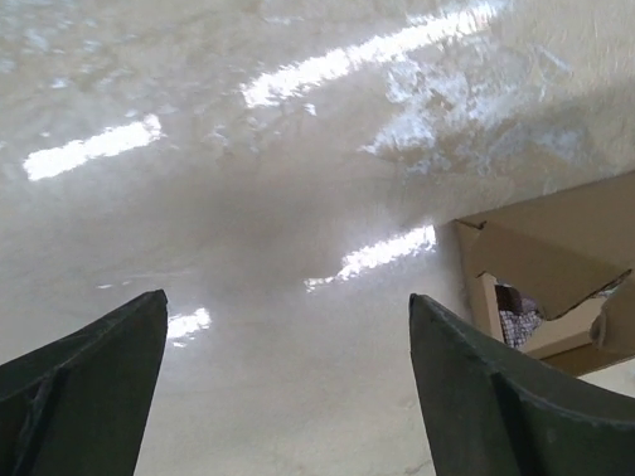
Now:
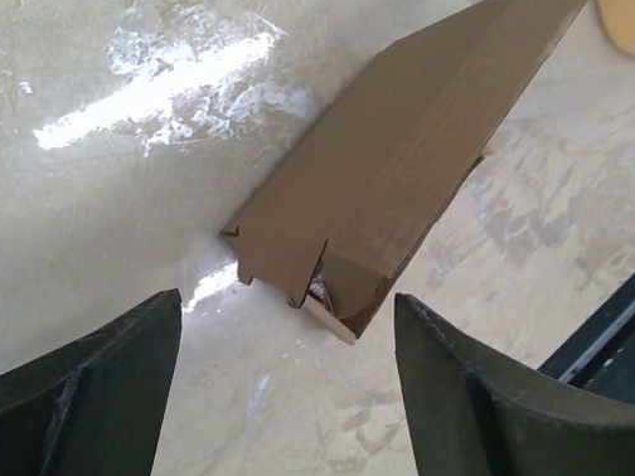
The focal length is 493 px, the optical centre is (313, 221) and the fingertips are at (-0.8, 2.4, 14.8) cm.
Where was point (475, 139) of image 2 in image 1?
out of view
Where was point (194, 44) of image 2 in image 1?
[470, 77]
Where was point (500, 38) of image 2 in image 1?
out of view
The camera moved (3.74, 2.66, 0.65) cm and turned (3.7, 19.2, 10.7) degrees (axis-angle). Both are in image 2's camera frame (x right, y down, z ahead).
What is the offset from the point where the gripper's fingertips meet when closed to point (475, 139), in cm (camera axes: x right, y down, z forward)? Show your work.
In image 1: out of view, so can't triangulate
Depth by eye ≈ 13.7 cm
Right of the camera = (x - centre x) * depth / focal length = (475 - 313) * 13.7 / 493 = 4.5 cm
Down from the camera = (y - centre y) * depth / focal length = (139 - 221) * 13.7 / 493 = -2.3 cm
From the fingertips = (right, down, depth) - fingertips = (4.5, -2.3, 13.7) - (-0.8, 2.4, 14.8) = (5.3, -4.7, -1.1) cm
Would the fingertips close on that exact spot? no
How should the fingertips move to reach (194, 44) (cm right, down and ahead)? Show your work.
In image 1: (470, 77)
Lens distortion: small
Corrected for the turn = (470, 77) rotated by (-3.7, -19.2, -10.7) degrees = (275, 106)
Disparity in x = 275 - 194 = 81 px
Pixels from centre = 275 - 313 = -38 px
Depth = (focal length * move right - pixels from centre * move ahead) / disparity = (493 * 3.74 - (-38) * 0.65) / 81 = (1843.82 - (-24.7)) / 81 = 1868.52 / 81 = 23.1 cm
Right of the camera = (x - centre x) * depth / focal length = (194 - 313) * 23.1 / 493 = -5.6 cm
Down from the camera = (y - centre y) * depth / focal length = (44 - 221) * 23.1 / 493 = -8.3 cm
From the fingertips = (right, down, depth) - fingertips = (-5.6, -8.3, 23.1) - (-0.8, 2.4, 14.8) = (-4.8, -10.7, 8.3) cm
Would the fingertips close on that exact spot? no
